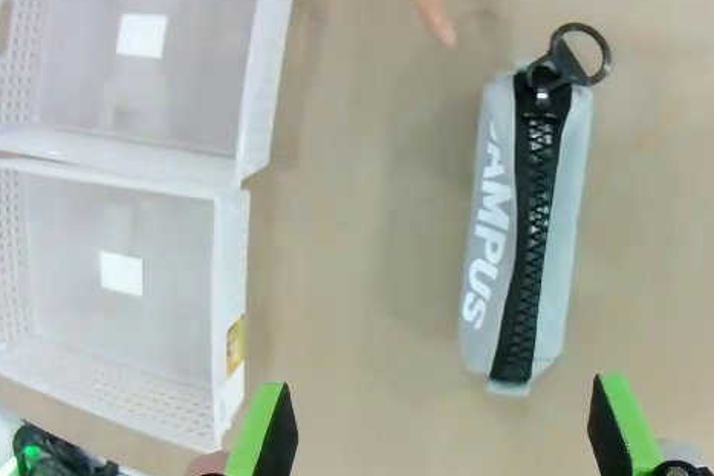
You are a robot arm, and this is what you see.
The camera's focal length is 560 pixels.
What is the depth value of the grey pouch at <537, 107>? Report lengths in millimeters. The distance between the lens and the grey pouch at <537, 107> is 312mm.
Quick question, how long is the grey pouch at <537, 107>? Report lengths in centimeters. Based on the photo, the length of the grey pouch at <537, 107> is estimated at 23.4cm.
